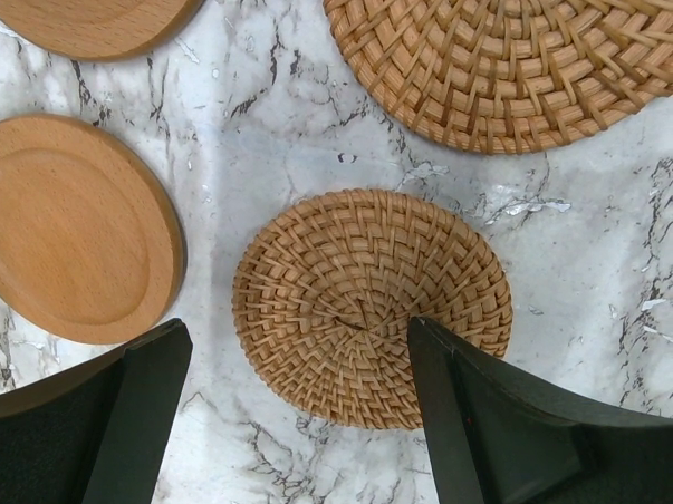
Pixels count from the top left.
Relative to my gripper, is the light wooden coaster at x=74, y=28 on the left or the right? Left
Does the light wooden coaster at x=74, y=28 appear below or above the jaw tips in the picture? Above
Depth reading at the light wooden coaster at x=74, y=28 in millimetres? Roughly 130 mm
